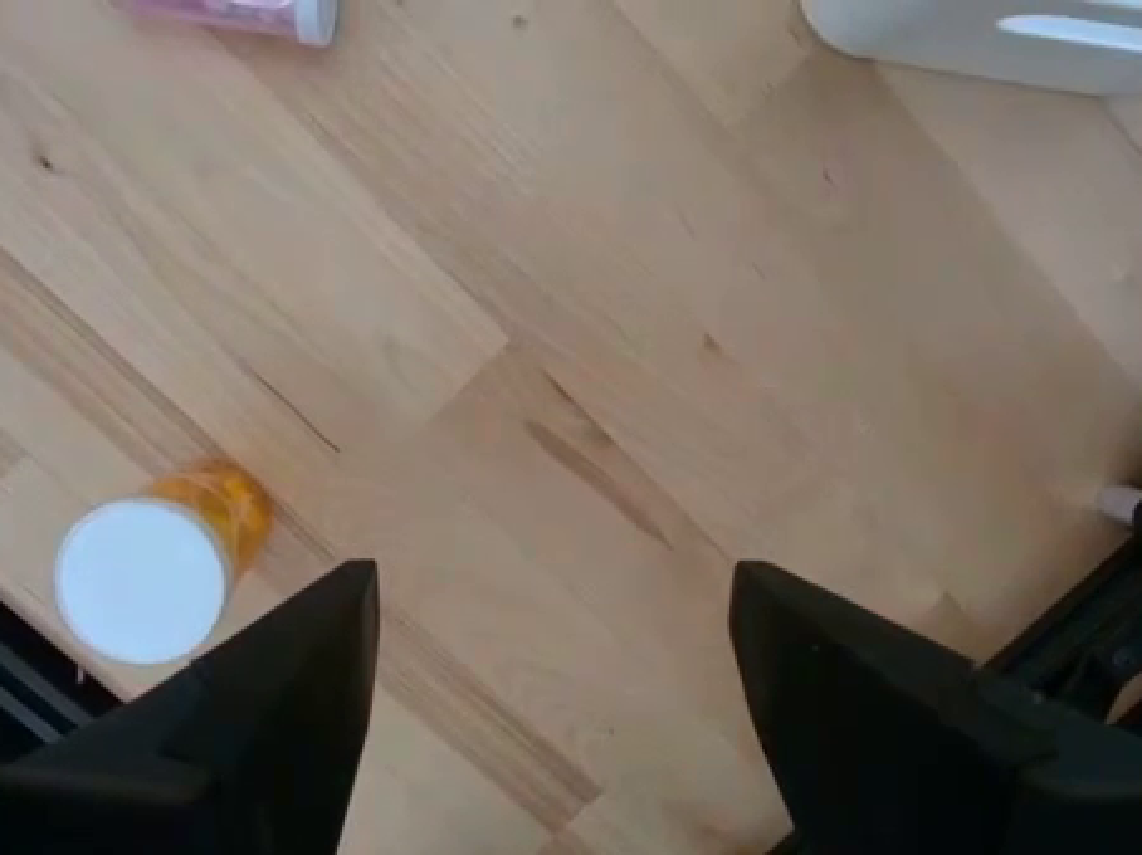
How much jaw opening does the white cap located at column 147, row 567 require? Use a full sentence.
To fit around the white cap located at column 147, row 567, the fingers should spread 4.4 cm.
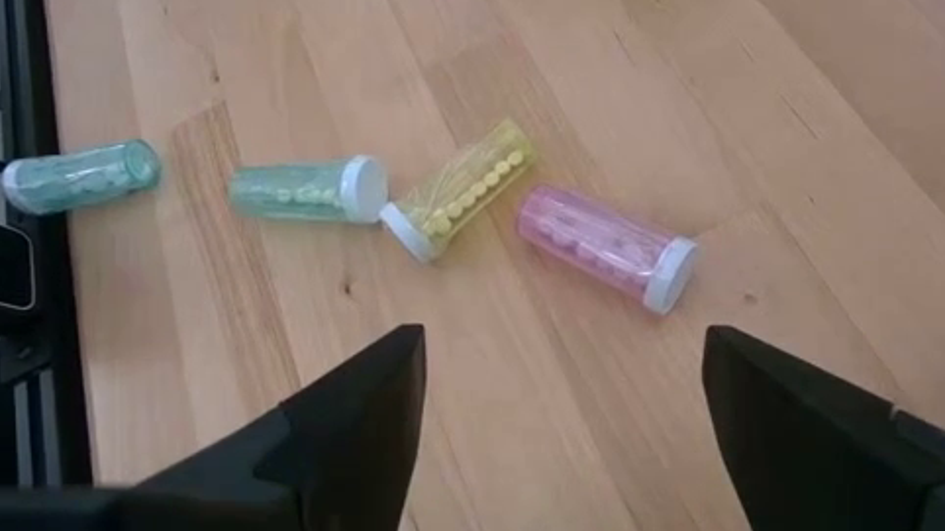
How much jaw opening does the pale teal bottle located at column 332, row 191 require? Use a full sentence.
To fit around the pale teal bottle located at column 332, row 191, the fingers should spread 2.3 cm.
